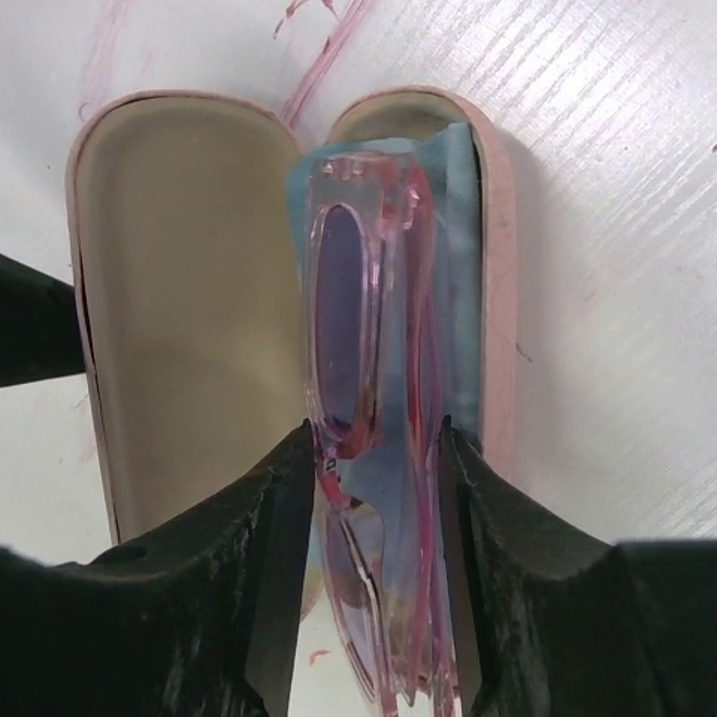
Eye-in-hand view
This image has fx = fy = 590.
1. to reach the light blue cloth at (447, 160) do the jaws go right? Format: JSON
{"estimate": true}
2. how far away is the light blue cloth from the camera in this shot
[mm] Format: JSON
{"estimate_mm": 125}
